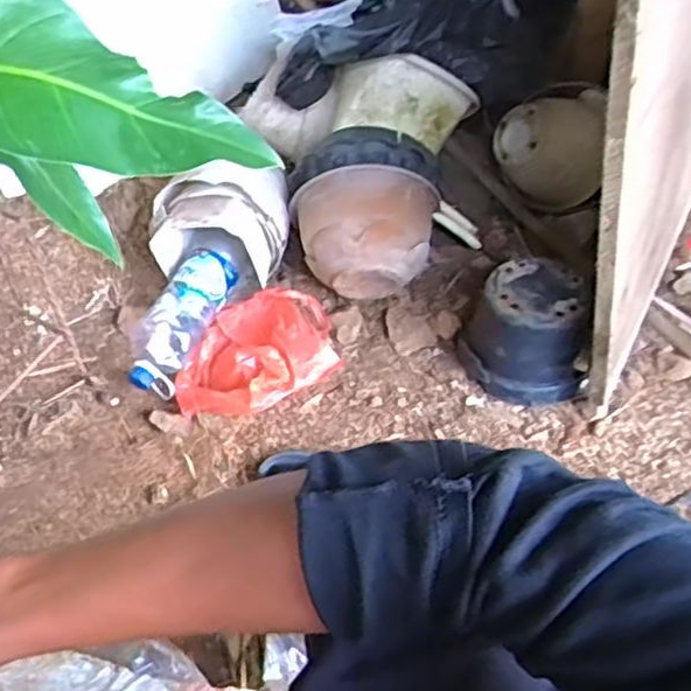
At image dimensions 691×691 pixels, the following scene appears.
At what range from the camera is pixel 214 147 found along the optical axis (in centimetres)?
46.3

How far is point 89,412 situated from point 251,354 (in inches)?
9.80

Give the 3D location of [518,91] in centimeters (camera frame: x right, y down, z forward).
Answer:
(28.5, -41.8, 125.9)

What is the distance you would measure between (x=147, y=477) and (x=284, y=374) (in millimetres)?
224

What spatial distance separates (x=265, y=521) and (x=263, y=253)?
2.649 feet

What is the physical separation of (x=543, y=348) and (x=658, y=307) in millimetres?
264

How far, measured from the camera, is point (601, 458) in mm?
949

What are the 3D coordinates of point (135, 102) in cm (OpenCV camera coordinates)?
(-12.8, -14.8, 46.0)

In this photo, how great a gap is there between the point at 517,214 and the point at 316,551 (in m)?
1.02

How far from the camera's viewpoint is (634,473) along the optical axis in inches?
36.51

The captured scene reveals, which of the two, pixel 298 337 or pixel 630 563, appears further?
pixel 298 337

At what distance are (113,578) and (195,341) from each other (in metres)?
0.73

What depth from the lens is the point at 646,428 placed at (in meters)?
0.97

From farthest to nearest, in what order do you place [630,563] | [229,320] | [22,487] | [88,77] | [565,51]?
[565,51] > [229,320] > [22,487] > [88,77] > [630,563]

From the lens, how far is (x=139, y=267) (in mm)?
1217

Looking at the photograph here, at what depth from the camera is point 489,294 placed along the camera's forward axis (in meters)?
0.99

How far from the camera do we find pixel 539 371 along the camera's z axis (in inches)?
38.30

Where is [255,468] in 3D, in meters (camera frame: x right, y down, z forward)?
(-0.118, 0.160, 0.980)

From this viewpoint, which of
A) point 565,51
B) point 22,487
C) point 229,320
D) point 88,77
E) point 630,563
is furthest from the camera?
point 565,51

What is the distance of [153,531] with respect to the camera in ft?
1.18

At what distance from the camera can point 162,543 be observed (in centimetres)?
35.8

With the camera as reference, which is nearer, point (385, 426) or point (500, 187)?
point (385, 426)

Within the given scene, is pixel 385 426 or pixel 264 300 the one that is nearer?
pixel 385 426
